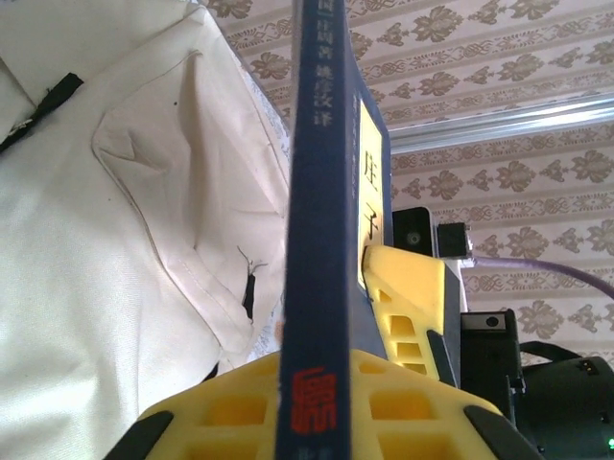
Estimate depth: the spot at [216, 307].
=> It's roughly 32.9 cm from the lens.
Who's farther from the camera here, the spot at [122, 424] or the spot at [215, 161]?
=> That would be the spot at [215, 161].
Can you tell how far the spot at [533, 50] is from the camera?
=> Approximately 59.5 cm.
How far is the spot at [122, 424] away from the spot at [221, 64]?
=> Roughly 32.2 cm in a straight line.
